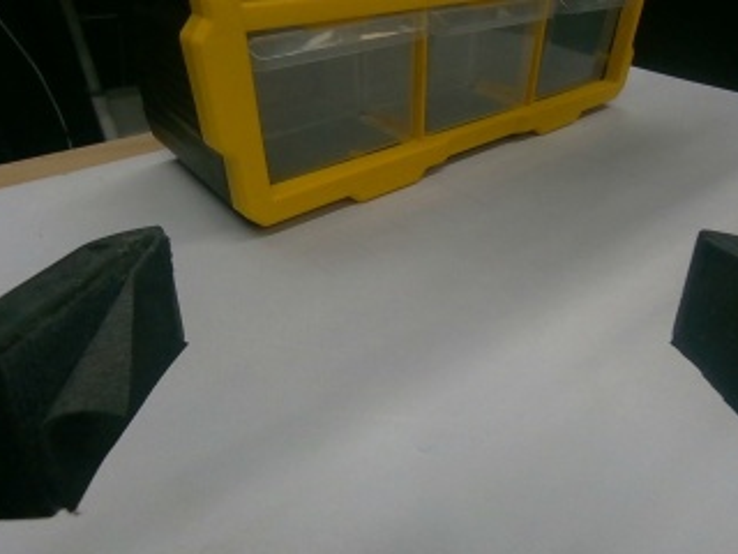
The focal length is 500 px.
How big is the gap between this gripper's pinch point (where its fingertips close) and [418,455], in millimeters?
101

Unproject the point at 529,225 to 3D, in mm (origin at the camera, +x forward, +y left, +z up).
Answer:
(306, -100, 32)

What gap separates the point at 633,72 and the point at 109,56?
3.877 ft

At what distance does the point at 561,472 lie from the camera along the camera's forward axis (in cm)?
17.2

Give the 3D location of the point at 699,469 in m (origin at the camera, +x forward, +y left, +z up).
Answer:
(0.170, -0.119, -0.069)

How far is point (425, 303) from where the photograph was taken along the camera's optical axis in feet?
0.81

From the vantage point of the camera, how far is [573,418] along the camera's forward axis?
0.624 ft

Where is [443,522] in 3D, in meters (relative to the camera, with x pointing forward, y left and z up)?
(0.160, -0.024, -0.079)

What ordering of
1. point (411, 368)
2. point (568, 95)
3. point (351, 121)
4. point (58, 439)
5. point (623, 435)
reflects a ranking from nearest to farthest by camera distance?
point (58, 439) < point (623, 435) < point (411, 368) < point (351, 121) < point (568, 95)

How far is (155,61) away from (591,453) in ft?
1.03

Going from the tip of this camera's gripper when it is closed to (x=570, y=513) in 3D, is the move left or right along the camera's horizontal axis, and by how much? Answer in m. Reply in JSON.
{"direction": "right", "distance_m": 0.054}

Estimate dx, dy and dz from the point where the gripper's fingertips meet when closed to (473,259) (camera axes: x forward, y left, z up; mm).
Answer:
(171, -47, 5)

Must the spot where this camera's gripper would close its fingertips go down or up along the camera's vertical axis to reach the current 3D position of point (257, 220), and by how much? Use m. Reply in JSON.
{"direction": "up", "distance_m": 0.027}

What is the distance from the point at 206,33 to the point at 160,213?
133 mm

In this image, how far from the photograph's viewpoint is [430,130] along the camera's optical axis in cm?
35.1

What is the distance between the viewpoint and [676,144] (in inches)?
15.99

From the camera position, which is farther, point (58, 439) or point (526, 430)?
point (526, 430)

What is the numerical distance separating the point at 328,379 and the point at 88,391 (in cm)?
14.5

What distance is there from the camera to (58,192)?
34.6 cm

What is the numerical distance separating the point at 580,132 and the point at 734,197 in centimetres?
13.7

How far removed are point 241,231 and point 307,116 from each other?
78 mm

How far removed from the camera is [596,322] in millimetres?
234

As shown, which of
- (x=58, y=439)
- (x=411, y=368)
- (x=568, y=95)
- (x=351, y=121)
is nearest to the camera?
(x=58, y=439)

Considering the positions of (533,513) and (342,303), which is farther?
(342,303)

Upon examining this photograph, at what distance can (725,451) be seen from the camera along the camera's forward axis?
176mm

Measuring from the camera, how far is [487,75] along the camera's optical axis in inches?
14.23
